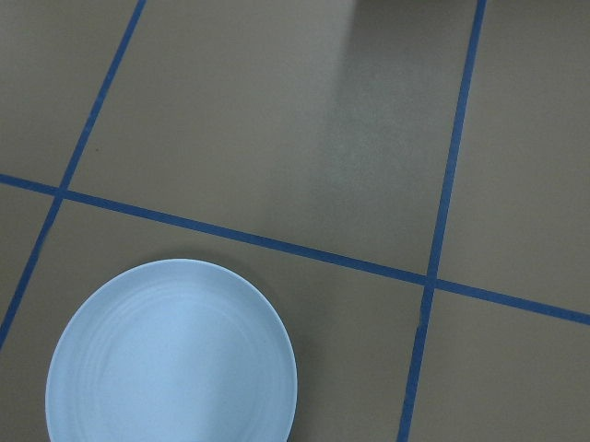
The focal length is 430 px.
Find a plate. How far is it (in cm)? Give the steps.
Location: (177, 352)
Edges: (55, 350), (291, 350)
Span in pixels = 291 - 55 = 236 px
Actual span ≈ 22.4 cm
Distance = focal length * actual span / span in pixels = 430 * 22.4 / 236 = 40.8 cm
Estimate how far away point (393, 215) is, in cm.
44.8
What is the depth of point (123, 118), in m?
0.485
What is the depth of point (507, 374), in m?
0.405
